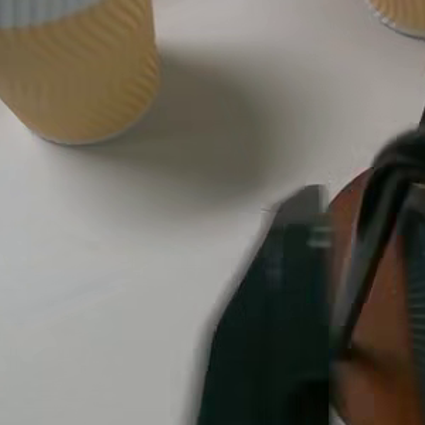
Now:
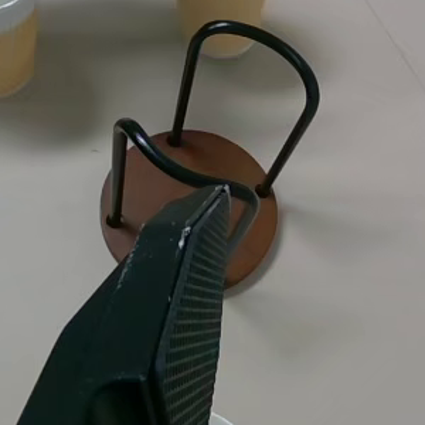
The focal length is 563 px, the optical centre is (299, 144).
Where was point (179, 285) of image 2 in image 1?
on the gripper
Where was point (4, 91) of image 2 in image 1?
[114, 124]
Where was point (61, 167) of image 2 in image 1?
[218, 247]
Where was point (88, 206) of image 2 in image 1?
hidden
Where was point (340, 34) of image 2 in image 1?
out of view
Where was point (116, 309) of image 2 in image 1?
on the gripper
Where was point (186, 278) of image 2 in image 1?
on the gripper
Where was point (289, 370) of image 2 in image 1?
out of view
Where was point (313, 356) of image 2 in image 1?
out of view
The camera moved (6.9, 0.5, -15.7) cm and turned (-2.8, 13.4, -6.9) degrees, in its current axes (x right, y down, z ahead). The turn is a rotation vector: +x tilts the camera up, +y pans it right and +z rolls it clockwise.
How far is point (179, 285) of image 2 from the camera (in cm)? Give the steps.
Match in image 1: it moves with the camera, so can't triangulate
Estimated depth ≈ 6.9 cm
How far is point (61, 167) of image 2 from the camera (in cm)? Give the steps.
Match in image 1: (218, 247)
Lens distortion: small
Corrected for the turn = (218, 247) rotated by (2.8, -13.4, 6.9) degrees = (67, 205)
Parallax in y = 205 - 167 = 38 px
Pixels from centre = 205 - 144 = 61 px
Depth = (focal length · move down - pixels from centre · move ahead) / parallax = (563 · 0.5 - 61 · (-15.7)) / 38 = (281.5 - (-957.7)) / 38 = 1239.2 / 38 = 32.6 cm
